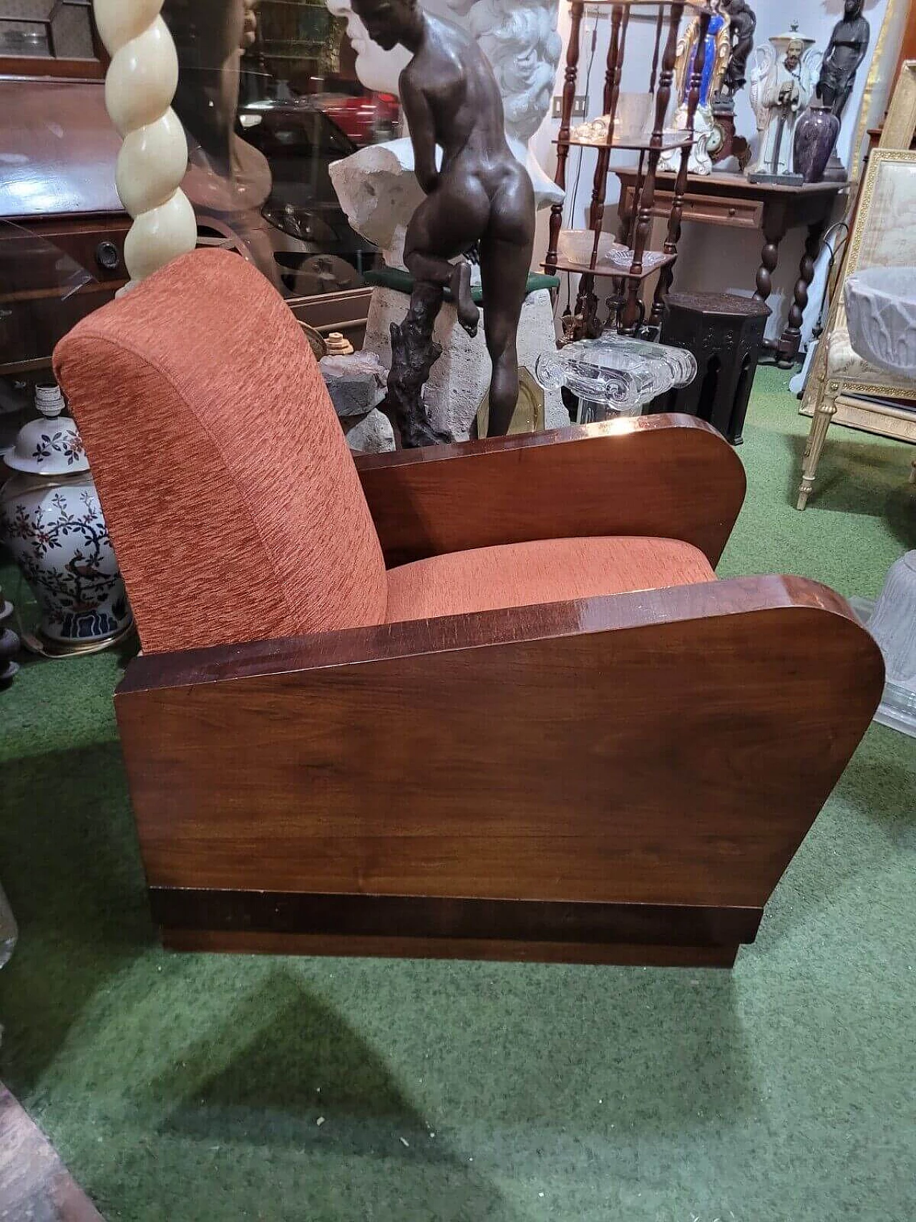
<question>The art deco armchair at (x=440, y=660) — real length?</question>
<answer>920 millimeters</answer>
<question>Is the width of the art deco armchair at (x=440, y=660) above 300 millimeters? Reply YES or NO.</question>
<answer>YES</answer>
